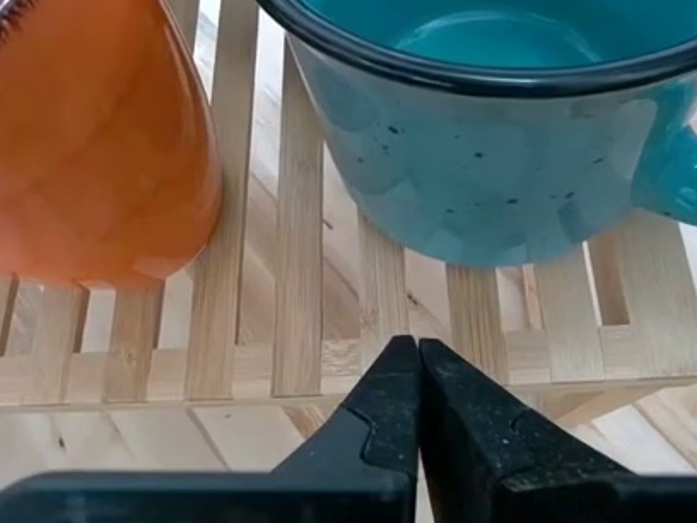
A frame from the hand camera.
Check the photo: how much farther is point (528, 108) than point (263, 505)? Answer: I'd say 5.4 cm.
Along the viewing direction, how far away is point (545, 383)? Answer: Looks like 15.8 cm.
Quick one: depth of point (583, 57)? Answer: 17.5 cm from the camera.
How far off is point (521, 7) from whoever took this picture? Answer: Somewhere near 18.2 cm.
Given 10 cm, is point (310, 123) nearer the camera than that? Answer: no
